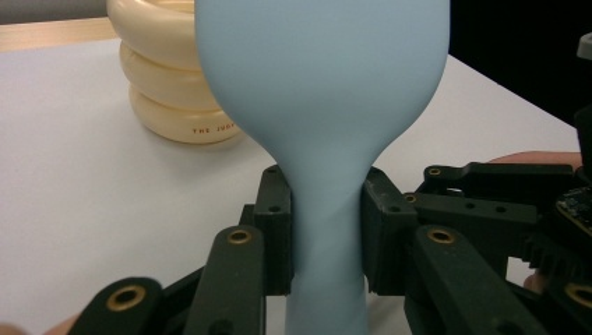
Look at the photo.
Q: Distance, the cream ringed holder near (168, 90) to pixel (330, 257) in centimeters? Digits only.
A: 16.7
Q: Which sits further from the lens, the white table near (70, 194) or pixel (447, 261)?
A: white table near (70, 194)
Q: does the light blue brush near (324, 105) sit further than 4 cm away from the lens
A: Yes
